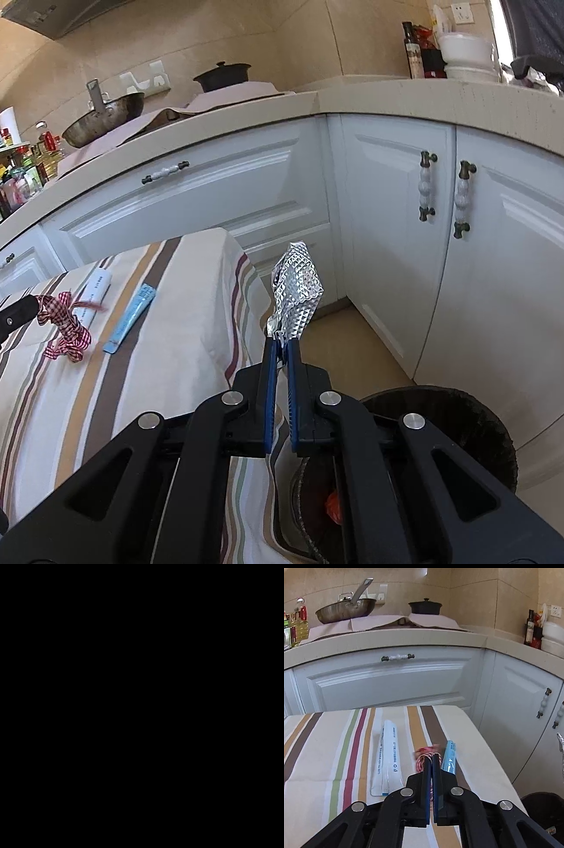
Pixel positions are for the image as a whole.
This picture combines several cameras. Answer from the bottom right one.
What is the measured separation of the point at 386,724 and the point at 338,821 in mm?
215

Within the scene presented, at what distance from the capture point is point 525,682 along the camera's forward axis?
50.4cm

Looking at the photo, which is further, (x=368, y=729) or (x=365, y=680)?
(x=365, y=680)

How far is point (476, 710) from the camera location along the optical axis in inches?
32.06

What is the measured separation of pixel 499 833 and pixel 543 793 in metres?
0.450

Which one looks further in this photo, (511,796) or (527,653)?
(527,653)

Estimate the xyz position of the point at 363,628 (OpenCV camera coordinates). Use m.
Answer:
(-0.213, -0.284, 0.474)

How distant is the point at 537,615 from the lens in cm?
62.4

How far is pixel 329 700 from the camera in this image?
0.506m

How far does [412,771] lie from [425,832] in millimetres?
92

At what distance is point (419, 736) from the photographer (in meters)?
0.281

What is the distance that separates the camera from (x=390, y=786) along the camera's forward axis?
0.590 ft

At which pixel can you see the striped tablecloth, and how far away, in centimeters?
[301, 755], 21.6 centimeters

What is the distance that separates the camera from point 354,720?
322 millimetres

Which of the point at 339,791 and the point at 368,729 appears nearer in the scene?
the point at 339,791

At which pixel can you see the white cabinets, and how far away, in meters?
(390, 678), 0.567 meters

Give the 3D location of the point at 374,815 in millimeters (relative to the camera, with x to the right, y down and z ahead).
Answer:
(-27, 55, 64)

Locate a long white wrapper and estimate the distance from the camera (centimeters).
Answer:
(388,755), 21.4 centimeters

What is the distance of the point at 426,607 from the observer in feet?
2.335

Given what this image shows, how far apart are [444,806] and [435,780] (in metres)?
0.021
